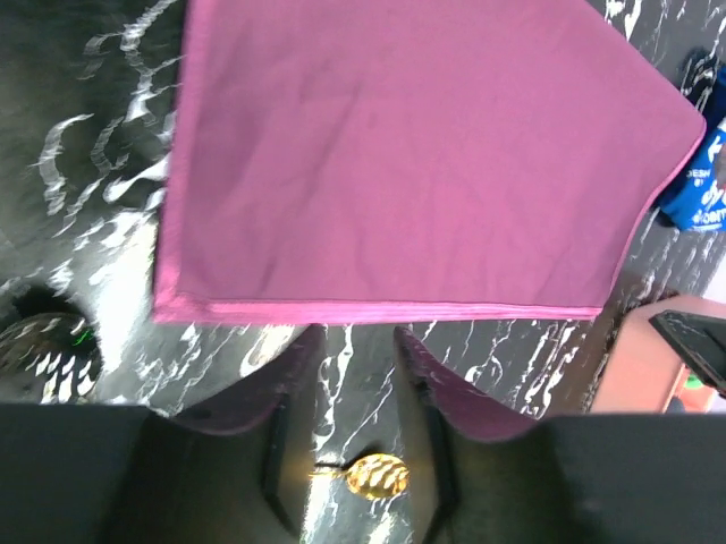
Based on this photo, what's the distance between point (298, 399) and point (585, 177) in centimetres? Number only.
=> 38.3
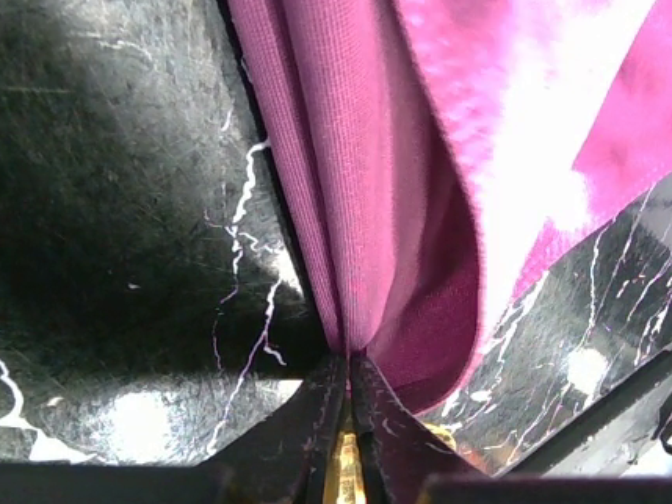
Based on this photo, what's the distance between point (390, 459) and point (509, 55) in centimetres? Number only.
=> 8.4
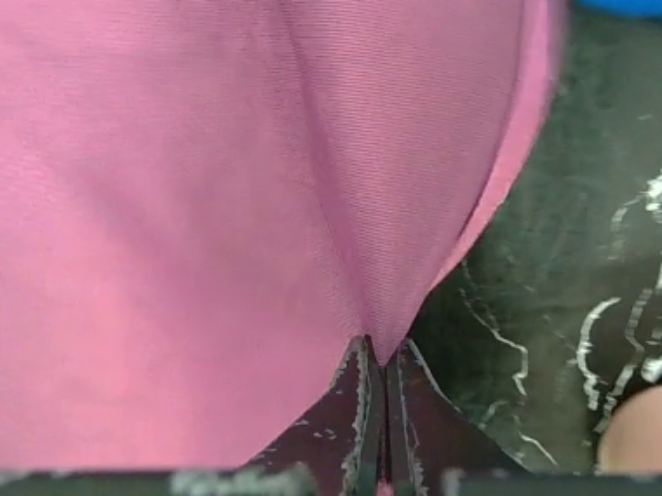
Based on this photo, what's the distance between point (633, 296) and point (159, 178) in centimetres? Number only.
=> 15.0
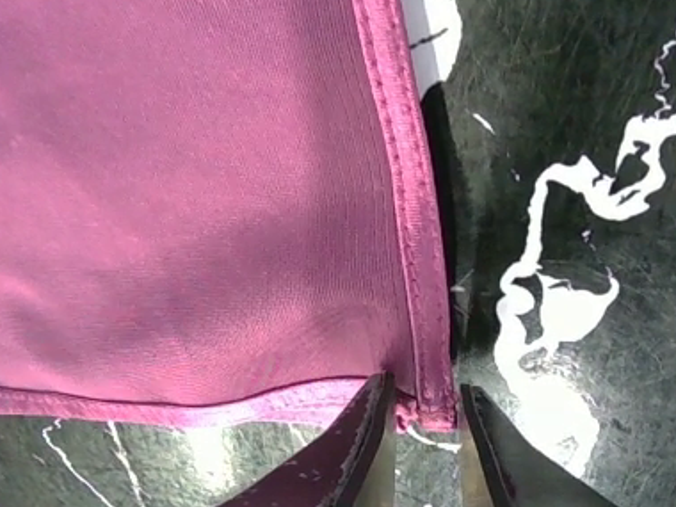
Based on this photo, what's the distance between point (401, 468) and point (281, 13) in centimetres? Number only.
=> 11.5
